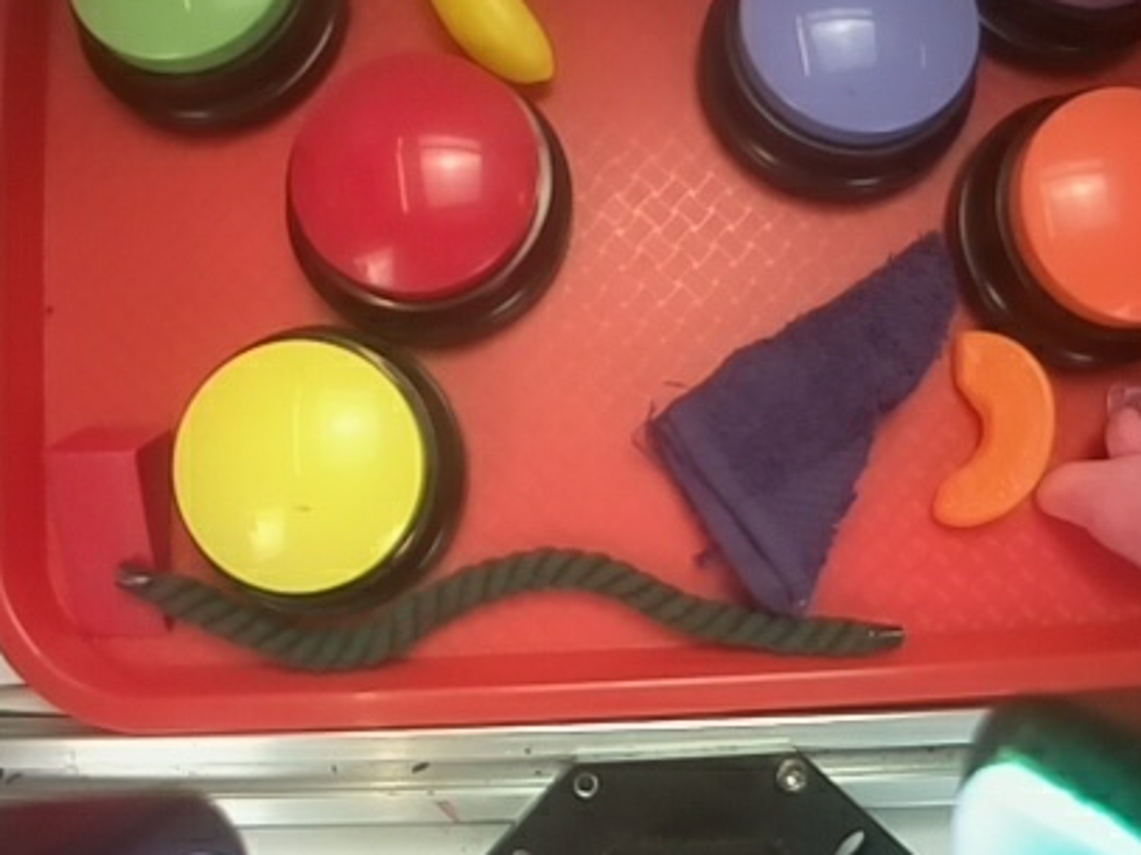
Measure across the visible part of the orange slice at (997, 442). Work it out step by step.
Real span ≈ 5.6 cm
Endpoints: (989, 523), (1009, 339)
Span in pixels = √((1009 − 989)² + (523 − 339)²) = 185 px
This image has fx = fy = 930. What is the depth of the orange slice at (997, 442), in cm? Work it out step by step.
Depth = focal length × real span ÷ span in pixels = 930 × 5.6 ÷ 185 = 28.2 cm
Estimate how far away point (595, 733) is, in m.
0.276
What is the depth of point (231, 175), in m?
0.288
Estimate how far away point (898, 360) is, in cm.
27.4
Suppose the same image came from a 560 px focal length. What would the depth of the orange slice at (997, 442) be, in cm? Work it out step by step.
Depth = focal length × real span ÷ span in pixels = 560 × 5.6 ÷ 185 = 17.0 cm
